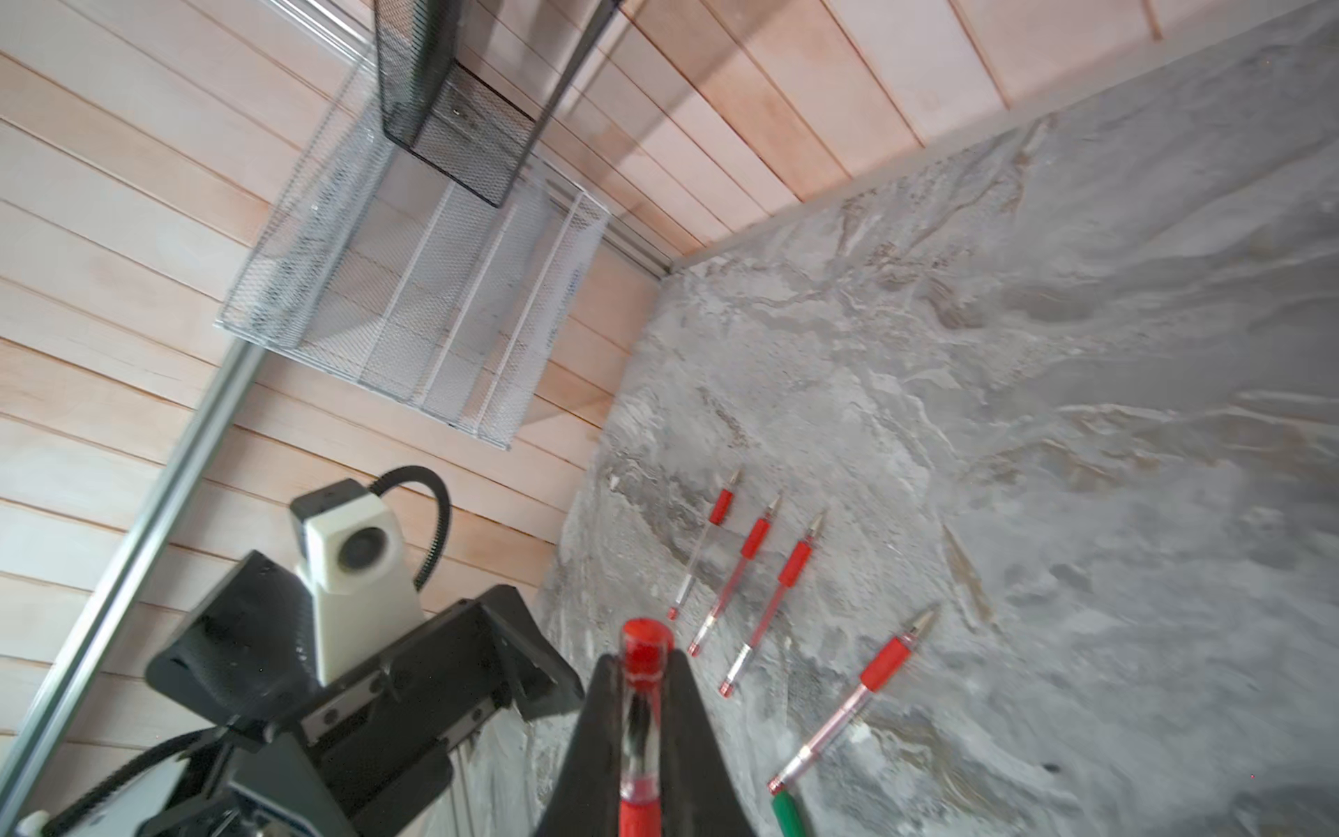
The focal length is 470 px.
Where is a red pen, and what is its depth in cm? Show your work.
Location: (802, 550)
Opposite edges: (723, 696), (823, 512)
Size in pixels = √((823 - 723)² + (696 - 512)²) = 209 px
Actual size ≈ 13.9 cm
Distance = focal length × actual size / size in pixels = 470 × 13.9 / 209 = 31.3 cm
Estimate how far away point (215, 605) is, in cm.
22.9
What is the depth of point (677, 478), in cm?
49.0
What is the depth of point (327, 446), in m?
0.61
